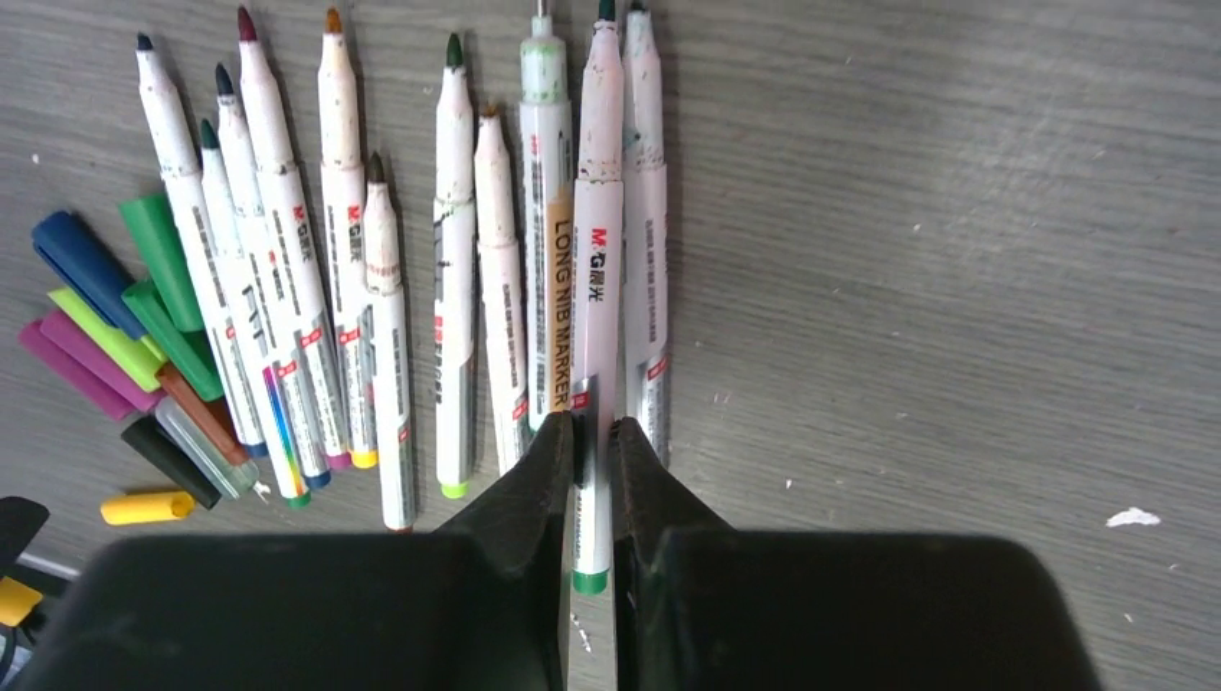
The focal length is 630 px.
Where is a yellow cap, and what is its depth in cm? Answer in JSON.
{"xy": [154, 507], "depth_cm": 25.0}
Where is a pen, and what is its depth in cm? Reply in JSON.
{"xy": [599, 187], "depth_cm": 11.9}
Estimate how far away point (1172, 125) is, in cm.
11.2
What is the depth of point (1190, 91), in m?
0.109
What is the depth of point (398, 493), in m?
0.205
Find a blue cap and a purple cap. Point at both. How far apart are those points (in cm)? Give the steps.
Blue cap: pixel (78, 258), depth ≈ 18.4 cm
Purple cap: pixel (61, 330), depth ≈ 20.3 cm
Offset in the image plane ≈ 3.0 cm
Depth offset = 20.3 - 18.4 = 1.9 cm
Straight-line distance = √(offset in the image plane² + depth offset²) = √(3.0² + 1.9²) = 3.6 cm
